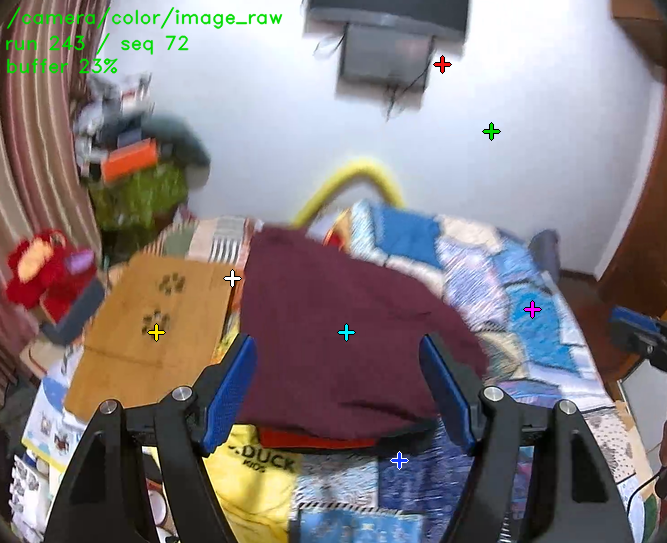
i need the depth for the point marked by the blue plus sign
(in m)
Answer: 0.348 m
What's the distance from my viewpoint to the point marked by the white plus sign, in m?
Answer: 0.703 m
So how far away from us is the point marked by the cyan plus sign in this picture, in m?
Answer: 0.270 m
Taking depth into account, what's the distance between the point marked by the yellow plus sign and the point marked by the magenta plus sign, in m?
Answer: 0.897 m
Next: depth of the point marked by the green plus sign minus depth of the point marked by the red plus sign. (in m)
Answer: 0.165 m
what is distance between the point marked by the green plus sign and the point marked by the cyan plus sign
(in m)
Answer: 1.393 m
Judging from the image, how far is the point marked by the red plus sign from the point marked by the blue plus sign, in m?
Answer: 1.442 m
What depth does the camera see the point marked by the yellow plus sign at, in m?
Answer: 0.517 m
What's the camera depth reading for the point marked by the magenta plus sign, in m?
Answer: 0.569 m
